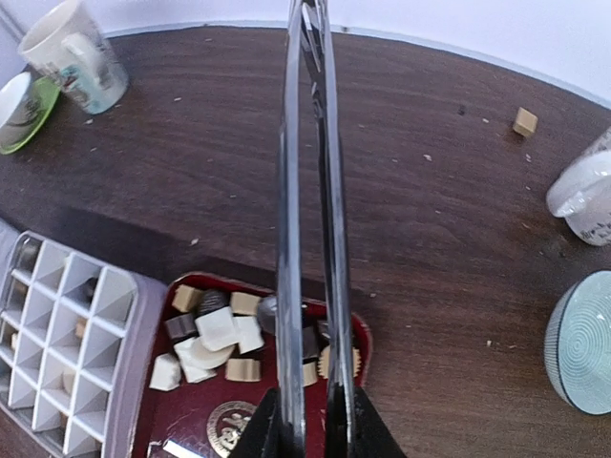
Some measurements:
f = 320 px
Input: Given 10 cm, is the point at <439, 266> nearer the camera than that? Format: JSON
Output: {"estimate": false}
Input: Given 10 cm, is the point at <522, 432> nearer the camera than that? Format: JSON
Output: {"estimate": false}
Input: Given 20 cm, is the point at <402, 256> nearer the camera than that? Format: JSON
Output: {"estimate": false}
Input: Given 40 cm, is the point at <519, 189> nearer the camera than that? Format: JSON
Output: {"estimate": true}
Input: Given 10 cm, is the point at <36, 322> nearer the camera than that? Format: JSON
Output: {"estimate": false}
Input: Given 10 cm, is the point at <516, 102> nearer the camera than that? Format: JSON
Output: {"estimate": false}
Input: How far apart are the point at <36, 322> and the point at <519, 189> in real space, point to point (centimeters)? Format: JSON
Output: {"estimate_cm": 48.1}
